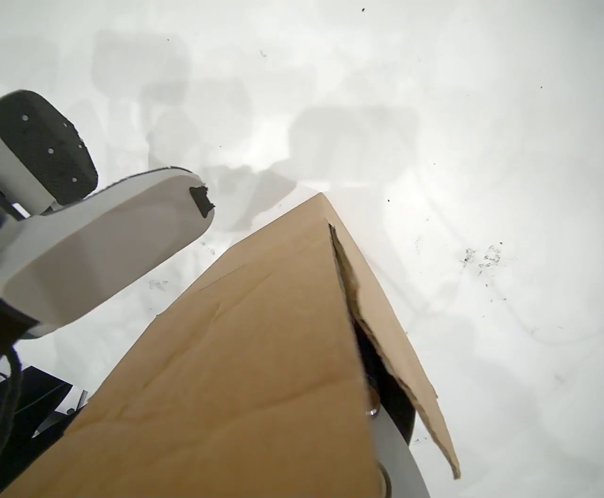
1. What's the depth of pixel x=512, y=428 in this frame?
19.3 centimetres
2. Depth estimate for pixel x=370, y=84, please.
12.5 centimetres
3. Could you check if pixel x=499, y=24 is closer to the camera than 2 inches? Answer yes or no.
no
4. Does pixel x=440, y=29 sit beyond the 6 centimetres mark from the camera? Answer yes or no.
yes
